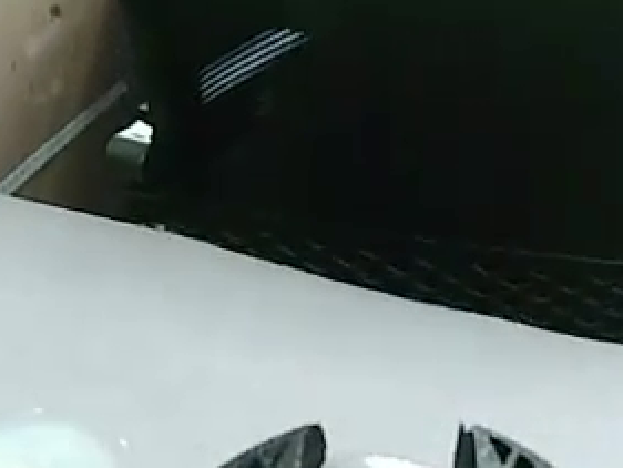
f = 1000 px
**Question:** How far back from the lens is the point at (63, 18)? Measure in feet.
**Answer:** 4.4

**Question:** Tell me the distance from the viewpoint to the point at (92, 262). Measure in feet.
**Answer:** 1.3

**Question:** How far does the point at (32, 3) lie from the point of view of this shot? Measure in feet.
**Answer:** 4.2

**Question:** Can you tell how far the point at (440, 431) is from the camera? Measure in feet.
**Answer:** 1.1

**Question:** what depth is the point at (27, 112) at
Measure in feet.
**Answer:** 4.3

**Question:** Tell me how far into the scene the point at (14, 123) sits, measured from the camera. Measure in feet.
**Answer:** 4.2

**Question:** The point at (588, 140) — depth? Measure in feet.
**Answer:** 1.6

